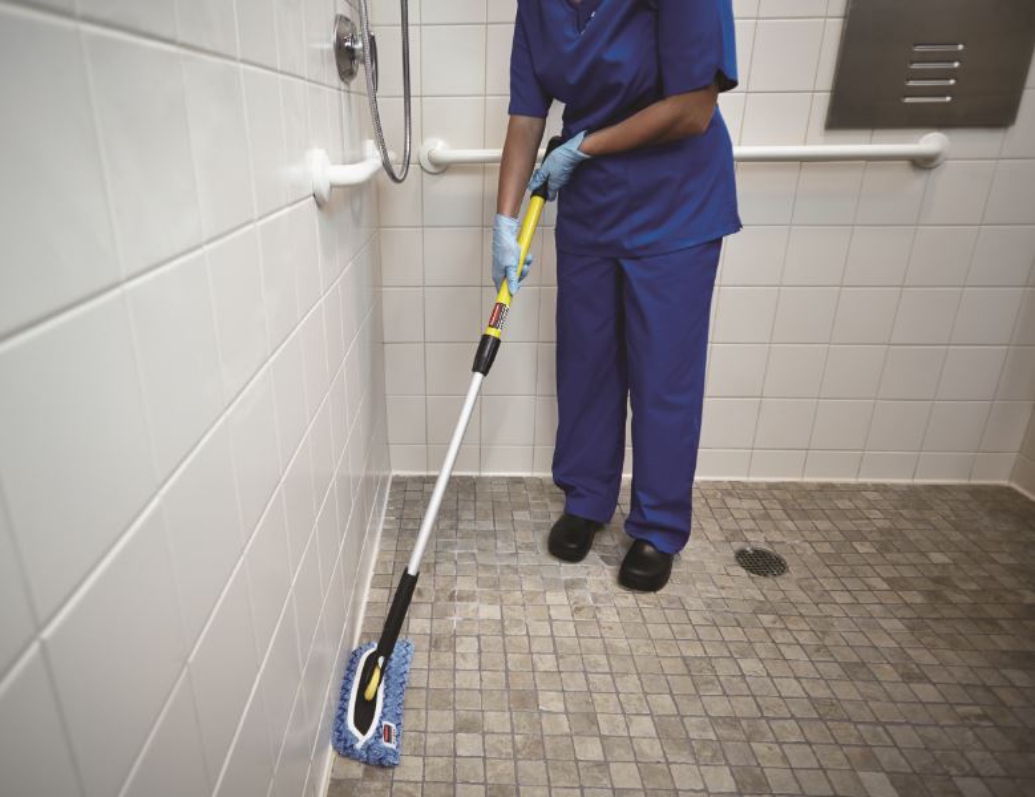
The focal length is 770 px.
Between point (1017,262) and the blue rubber glove @ (508,254), which is nearer the lens?
=> blue rubber glove @ (508,254)
Could you tell me how far apart the blue rubber glove @ (508,254) and the blue scrub pants @ (635,365) really are? [m]
=> 0.34
What's the depth to the blue scrub pants @ (635,365)? [m]
=> 1.55
Please report the distance between the lens and the white grab bar @ (807,153). [m]
=> 1.67
Give the depth of the mop @ (391,652) relative to the camera. [m]
=> 1.29
What's the z-distance of point (866,17) from the camera? [m]
=> 1.61
